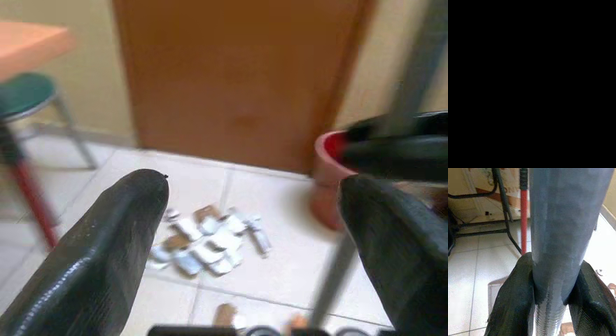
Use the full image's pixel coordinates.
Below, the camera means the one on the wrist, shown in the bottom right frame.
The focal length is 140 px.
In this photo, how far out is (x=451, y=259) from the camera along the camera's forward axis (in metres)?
1.030

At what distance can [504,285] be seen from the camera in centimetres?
6.4

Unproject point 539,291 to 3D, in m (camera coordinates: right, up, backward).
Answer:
(0.004, -0.018, -0.067)

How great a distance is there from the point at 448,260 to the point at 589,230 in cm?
114.7

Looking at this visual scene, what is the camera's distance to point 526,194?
0.391 m

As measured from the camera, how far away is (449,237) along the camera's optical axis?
41.37 inches

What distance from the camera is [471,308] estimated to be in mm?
797

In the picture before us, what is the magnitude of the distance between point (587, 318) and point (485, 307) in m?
0.835

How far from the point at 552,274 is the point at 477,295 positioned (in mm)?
885

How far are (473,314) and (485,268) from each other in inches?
11.18

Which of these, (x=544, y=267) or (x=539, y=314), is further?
(x=539, y=314)

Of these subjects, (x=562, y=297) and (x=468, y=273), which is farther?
(x=468, y=273)

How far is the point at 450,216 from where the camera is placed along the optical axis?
1.121m

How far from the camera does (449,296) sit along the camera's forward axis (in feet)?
2.800

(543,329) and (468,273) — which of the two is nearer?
(543,329)

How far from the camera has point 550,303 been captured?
0.071 metres

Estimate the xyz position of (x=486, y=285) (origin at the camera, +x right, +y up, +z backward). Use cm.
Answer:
(-27.7, -20.5, -87.7)

